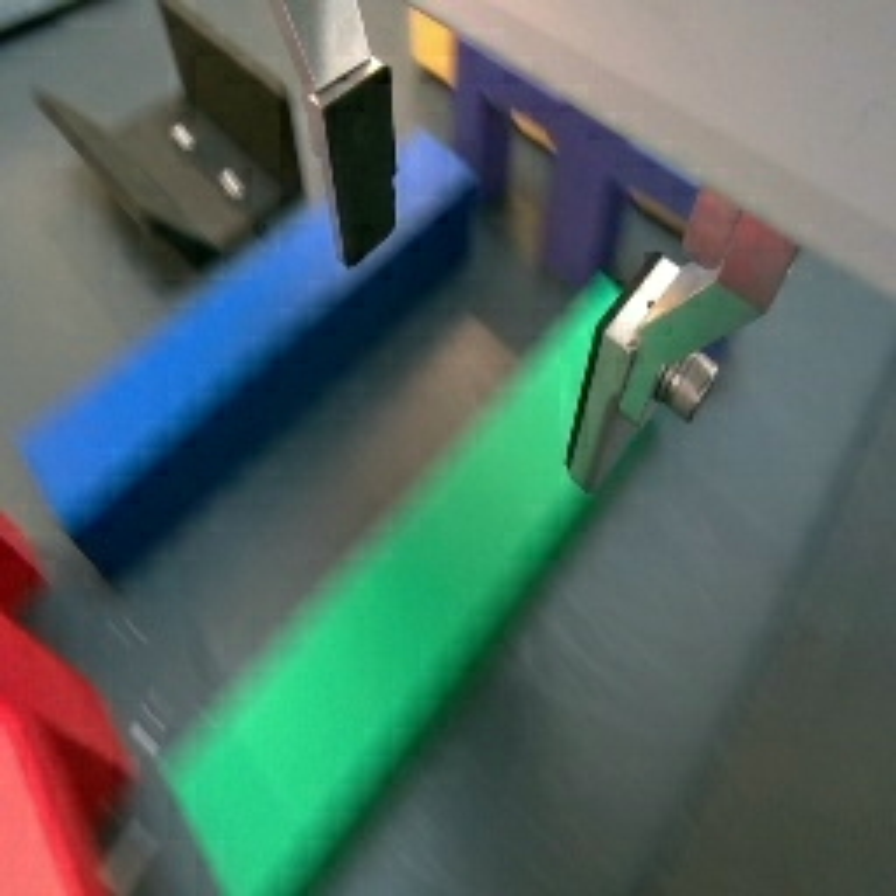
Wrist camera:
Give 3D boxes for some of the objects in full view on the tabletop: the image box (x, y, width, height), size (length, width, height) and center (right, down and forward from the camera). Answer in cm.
- blue rectangular block: [18, 133, 458, 441]; [19.4, 4.3, 3.8]; [-7.0, -3.7, 23.5] cm

